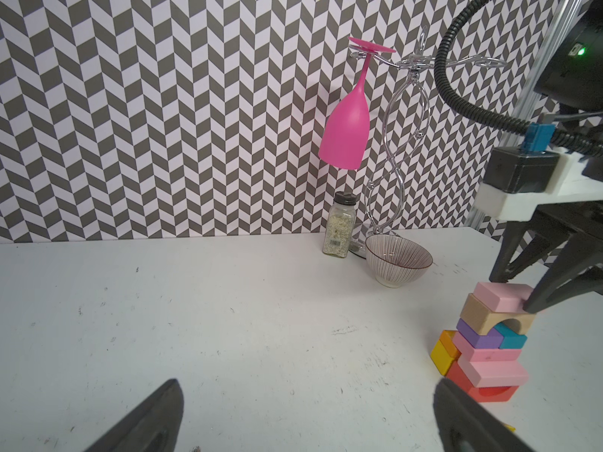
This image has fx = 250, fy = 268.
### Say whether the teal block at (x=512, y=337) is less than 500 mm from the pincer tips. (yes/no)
yes

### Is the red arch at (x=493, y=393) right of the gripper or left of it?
The red arch at (x=493, y=393) is positioned to the gripper's right.

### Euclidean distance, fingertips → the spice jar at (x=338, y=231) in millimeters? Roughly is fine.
The gap from the gripper tips to the spice jar at (x=338, y=231) is around 405 mm.

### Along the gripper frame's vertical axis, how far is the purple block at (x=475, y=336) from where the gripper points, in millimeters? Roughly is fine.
The TCP, moving up or down in the gripper frame to center on the purple block at (x=475, y=336), needs to go 108 mm down.

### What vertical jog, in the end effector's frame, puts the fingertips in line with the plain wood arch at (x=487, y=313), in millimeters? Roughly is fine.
The up/down offset of the plain wood arch at (x=487, y=313) from the tool axis, in the gripper's own frame, is 79 mm down.

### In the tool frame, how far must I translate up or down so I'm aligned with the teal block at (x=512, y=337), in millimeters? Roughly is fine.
In the tool frame, the vertical correction needed to align with the teal block at (x=512, y=337) is 108 mm down.

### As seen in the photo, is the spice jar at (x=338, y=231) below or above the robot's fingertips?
In the photo, the spice jar at (x=338, y=231) is above the robot's fingertips.

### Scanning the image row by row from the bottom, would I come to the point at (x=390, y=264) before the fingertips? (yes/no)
No.

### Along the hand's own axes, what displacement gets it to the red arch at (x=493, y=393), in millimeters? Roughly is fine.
The hand-frame displacement from the fingertips to the red arch at (x=493, y=393) is 207 mm to the right, 168 mm down and 116 mm forward.

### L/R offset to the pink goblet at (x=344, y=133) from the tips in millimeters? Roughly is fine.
The TCP must translate sideways to align with the pink goblet at (x=344, y=133), by 75 mm to the right.

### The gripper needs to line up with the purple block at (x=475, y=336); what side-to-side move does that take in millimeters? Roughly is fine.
Centering the tool tip on the purple block at (x=475, y=336) calls for a sideways translation of 180 mm to the right.

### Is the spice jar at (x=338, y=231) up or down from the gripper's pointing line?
In the tool frame, pointing straight at the spice jar at (x=338, y=231) requires the gripper to move down.

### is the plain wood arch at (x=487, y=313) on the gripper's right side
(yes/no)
yes

